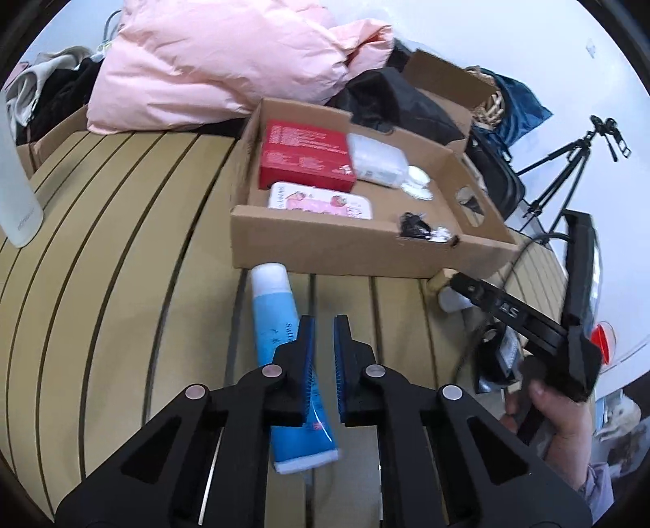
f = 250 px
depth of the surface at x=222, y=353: 0.156 meters
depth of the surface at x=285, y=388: 0.070 meters
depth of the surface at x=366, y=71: 0.299 meters
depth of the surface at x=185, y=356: 0.146 meters
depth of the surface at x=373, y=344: 0.193 meters
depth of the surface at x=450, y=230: 0.312 meters
